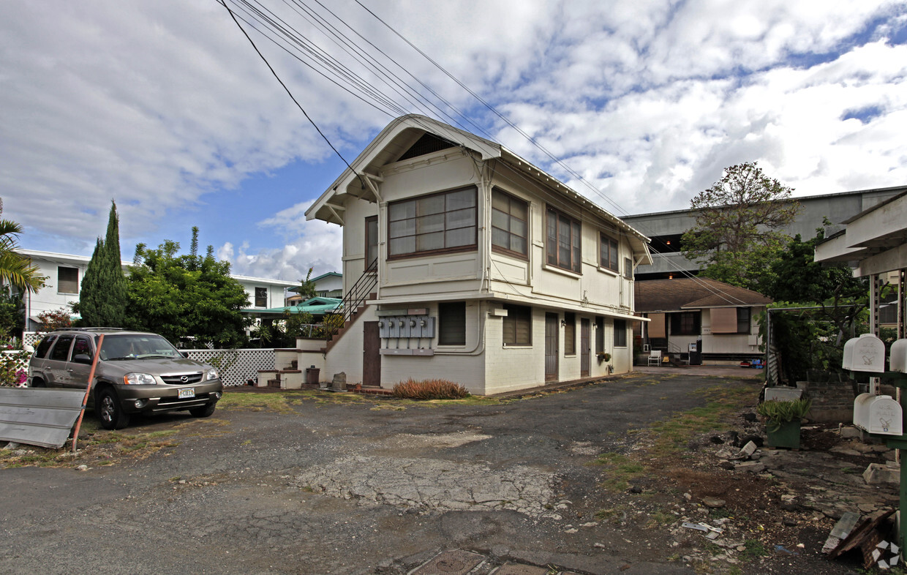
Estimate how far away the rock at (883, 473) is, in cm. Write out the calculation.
Endpoints: (862, 473), (900, 474)
True span ≈ 37.5 cm
Span in the image = √((900 - 862)² + (474 - 473)²) = 38 px
Focal length ≈ 530 px
Depth = focal length × true span / span in the image = 530 × 37.5 / 38 = 523.0 cm
